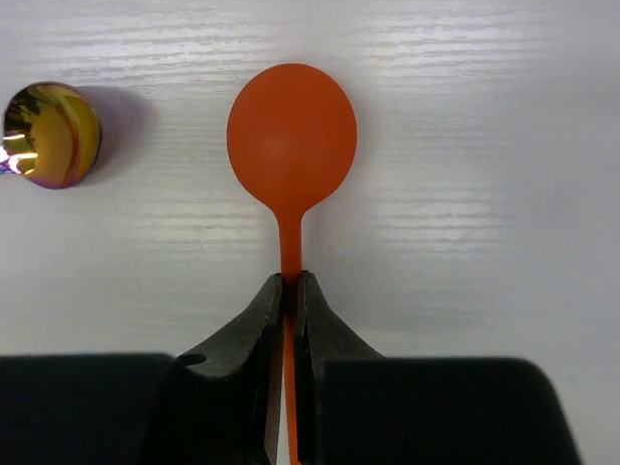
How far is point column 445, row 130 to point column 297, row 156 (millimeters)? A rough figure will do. 54 millimeters.
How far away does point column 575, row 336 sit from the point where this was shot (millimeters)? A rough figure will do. 164 millimeters.
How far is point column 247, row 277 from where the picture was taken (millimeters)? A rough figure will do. 161 millimeters.
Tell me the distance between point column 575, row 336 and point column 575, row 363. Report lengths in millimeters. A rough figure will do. 14 millimeters.
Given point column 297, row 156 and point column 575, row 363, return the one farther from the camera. Point column 575, row 363.
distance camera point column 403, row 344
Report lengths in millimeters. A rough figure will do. 168 millimeters.
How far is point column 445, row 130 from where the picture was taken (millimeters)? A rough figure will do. 139 millimeters.
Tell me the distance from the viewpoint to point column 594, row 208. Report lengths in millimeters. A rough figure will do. 146 millimeters.
